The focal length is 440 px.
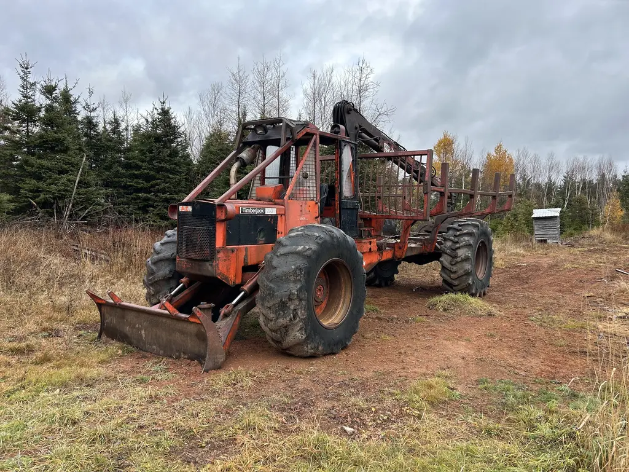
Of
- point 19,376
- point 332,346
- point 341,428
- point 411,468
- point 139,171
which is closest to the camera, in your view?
point 411,468

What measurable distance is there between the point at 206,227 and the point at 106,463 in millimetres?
2492

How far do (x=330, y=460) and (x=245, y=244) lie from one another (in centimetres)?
267

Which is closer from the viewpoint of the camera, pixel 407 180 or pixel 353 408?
pixel 353 408

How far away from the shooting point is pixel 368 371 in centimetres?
428

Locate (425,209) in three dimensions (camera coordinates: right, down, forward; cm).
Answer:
(179, -42, 709)

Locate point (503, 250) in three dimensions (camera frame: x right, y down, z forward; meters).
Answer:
(7.73, 0.59, 17.95)

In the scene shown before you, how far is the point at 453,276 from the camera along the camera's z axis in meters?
7.72

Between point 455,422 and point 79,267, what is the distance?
7.98m

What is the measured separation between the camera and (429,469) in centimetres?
255

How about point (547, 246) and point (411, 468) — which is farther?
point (547, 246)

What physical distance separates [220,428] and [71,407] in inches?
45.8

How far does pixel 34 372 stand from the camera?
3.94 m

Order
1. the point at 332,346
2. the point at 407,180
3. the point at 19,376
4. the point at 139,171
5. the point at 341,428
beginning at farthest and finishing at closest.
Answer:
the point at 139,171
the point at 407,180
the point at 332,346
the point at 19,376
the point at 341,428

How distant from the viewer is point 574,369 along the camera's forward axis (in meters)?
4.31

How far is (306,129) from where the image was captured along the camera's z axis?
18.4 feet

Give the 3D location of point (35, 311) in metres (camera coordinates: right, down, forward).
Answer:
(-3.89, 1.06, 6.13)

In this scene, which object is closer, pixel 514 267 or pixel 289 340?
pixel 289 340

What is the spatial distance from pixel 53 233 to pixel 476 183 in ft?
31.9

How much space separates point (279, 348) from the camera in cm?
457

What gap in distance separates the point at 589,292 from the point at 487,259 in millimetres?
2087

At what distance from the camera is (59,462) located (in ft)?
8.43

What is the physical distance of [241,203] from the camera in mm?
4859
